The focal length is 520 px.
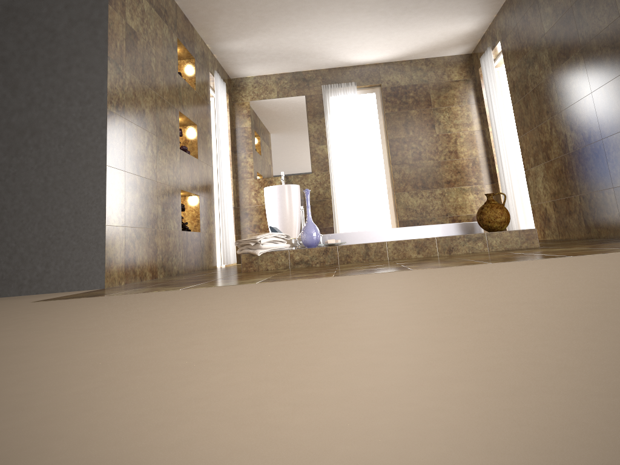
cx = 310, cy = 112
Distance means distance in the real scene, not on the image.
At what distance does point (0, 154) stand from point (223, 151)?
304cm

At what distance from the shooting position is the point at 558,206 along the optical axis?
4751mm

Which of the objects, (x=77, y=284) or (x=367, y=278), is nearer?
(x=367, y=278)

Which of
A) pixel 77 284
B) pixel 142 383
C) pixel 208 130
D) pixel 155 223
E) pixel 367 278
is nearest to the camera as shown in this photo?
pixel 142 383

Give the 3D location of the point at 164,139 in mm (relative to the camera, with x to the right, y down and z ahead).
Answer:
(-1190, 224, 4277)

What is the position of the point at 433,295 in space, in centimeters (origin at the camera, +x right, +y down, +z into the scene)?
(29, 43, 122)

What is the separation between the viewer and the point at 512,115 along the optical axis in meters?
6.60

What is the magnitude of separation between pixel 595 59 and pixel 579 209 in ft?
4.27

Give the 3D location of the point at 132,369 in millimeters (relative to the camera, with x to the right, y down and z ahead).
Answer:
(-229, 330, 673)

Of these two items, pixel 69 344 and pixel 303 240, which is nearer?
pixel 69 344

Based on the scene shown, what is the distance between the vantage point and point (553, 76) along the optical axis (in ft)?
15.0

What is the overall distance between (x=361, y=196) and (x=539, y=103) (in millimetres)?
2613

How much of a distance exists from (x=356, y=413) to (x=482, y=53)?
21.9 feet

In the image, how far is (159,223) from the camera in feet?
13.0

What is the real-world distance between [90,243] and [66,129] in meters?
0.72

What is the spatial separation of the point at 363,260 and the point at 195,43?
10.2 feet

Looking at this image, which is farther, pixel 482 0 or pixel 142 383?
pixel 482 0

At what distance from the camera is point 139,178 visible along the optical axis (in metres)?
3.67

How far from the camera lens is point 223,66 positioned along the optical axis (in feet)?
22.4

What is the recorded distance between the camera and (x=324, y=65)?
7106 millimetres

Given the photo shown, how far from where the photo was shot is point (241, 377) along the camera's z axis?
0.57 meters

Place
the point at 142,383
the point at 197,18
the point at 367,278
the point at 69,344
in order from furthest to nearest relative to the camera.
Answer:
the point at 197,18, the point at 367,278, the point at 69,344, the point at 142,383

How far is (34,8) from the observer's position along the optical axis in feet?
11.4
